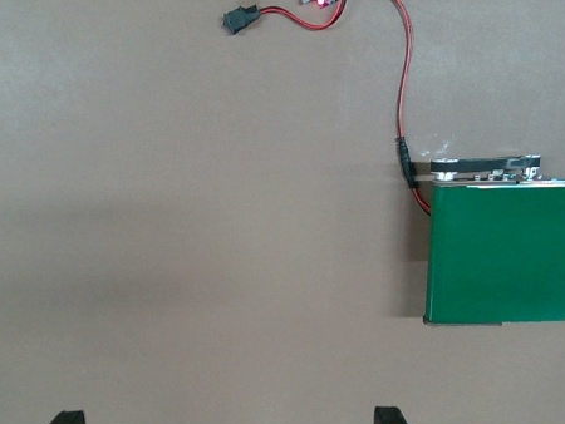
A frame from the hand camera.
**Question:** How far away from the viewer does pixel column 358, row 50 sit?
**Answer:** About 539 mm

**Question:** How far does pixel column 473, row 186 lie from the point of view of this shot?
**Answer:** About 500 mm

**Question:** Distance between pixel column 358, row 50 and pixel column 10, row 117 please
**Answer:** About 398 mm

**Question:** Work out how far pixel column 97, row 314 is from the camera's viewpoint.
**Answer:** About 595 mm

**Question:** What's the z-distance of pixel column 294, row 85 from the camera?
**Answer:** About 546 mm

